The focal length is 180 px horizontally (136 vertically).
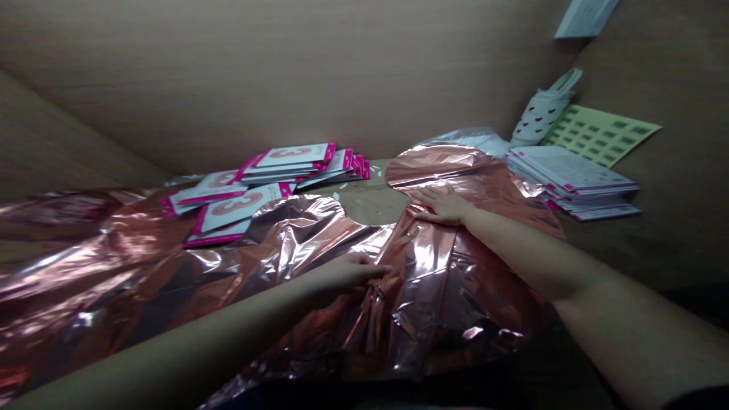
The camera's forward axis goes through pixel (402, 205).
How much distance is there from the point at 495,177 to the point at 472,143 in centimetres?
16.0

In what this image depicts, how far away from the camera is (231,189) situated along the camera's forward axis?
448 mm

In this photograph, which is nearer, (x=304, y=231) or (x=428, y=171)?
(x=304, y=231)

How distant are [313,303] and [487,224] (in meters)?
0.266

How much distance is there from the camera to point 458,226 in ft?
1.216

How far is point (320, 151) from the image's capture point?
1.617 feet

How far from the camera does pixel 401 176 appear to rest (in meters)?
0.511

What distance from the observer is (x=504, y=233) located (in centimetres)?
26.1

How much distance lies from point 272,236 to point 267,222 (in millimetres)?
44

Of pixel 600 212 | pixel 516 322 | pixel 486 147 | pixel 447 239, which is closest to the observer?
pixel 516 322

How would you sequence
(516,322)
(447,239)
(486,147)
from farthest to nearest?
(486,147) > (447,239) > (516,322)

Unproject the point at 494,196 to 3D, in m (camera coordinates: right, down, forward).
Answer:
(0.228, -0.030, 0.452)

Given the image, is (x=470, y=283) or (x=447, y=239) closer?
(x=470, y=283)

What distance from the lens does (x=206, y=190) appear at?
17.73 inches

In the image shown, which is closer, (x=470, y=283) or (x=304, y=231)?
(x=470, y=283)

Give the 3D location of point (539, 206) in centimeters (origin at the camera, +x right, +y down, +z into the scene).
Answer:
(31.0, 0.3, 41.4)

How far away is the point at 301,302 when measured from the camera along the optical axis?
17.9cm

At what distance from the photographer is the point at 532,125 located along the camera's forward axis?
1.654 feet

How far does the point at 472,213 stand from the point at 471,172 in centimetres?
22.3

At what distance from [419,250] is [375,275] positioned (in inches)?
4.03

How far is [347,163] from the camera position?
50.1cm

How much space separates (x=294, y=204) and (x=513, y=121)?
68.6 centimetres

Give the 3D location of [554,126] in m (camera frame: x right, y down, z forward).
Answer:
(0.428, -0.295, 0.515)
